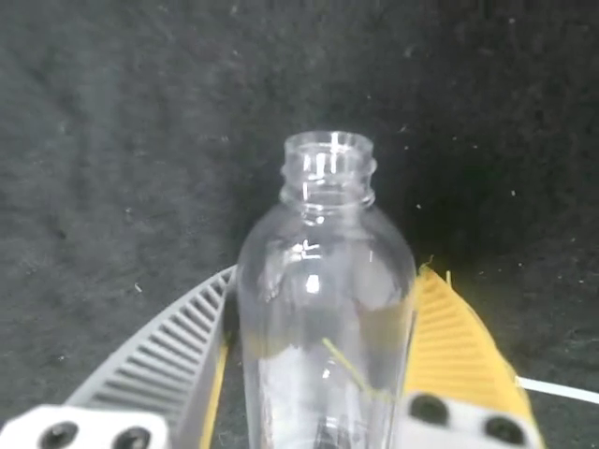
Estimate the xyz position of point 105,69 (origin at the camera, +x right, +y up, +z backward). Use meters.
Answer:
(-0.050, 0.041, -0.116)

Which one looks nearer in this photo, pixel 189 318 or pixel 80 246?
pixel 189 318

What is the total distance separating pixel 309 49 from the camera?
0.368 ft

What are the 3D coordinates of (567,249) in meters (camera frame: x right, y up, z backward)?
(0.085, -0.009, -0.130)

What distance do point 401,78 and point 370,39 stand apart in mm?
13

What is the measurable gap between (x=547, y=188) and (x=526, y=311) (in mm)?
41

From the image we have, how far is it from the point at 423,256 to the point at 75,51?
0.12 m

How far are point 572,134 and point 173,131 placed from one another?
0.365 ft

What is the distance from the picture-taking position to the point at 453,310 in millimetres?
109

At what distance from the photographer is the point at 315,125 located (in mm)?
120

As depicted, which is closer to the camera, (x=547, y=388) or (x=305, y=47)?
(x=305, y=47)

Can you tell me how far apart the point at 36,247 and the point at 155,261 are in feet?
0.13

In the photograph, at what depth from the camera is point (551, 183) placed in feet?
0.40

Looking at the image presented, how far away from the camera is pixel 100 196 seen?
0.13 m

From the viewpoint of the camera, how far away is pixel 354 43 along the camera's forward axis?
0.11 m

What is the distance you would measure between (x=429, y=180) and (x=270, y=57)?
5.7 centimetres

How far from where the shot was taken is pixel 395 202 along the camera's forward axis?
128 mm

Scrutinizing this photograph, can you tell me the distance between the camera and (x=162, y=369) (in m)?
0.09

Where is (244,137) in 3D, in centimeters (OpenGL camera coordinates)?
(-1.3, 2.4, -12.2)

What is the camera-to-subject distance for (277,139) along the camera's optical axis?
122mm
